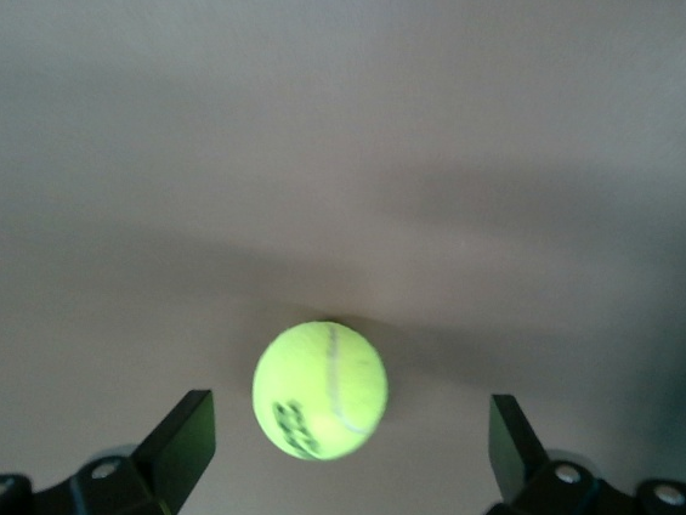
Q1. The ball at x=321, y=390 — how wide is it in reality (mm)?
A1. 66 millimetres

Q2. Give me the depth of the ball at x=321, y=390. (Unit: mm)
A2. 212 millimetres

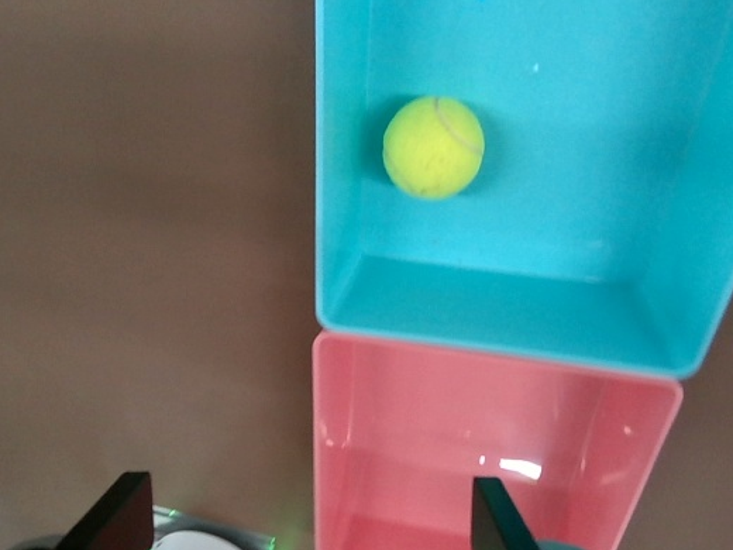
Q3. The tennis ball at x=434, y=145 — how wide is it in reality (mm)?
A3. 64 millimetres

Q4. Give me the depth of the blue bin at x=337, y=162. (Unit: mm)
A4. 334 millimetres

